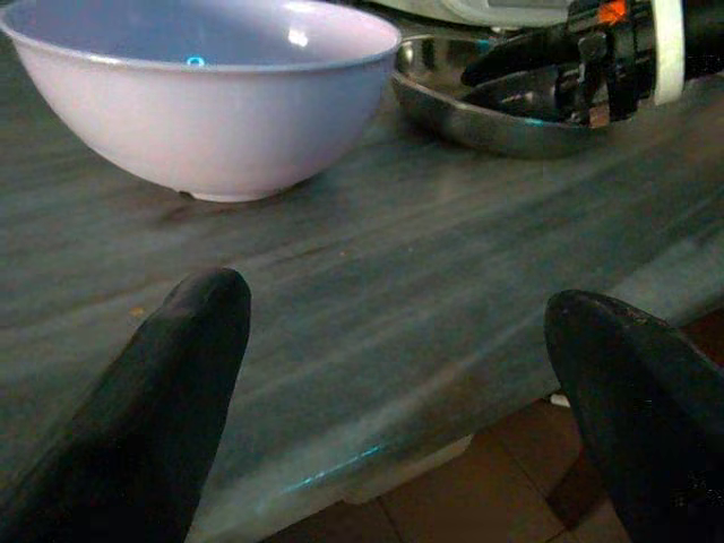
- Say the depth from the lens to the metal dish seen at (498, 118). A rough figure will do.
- roughly 25 centimetres
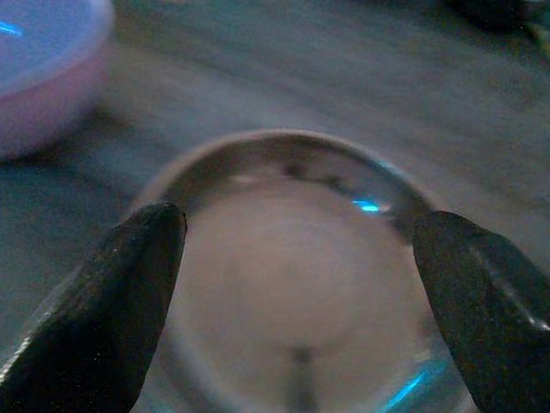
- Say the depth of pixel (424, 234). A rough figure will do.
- roughly 9 centimetres
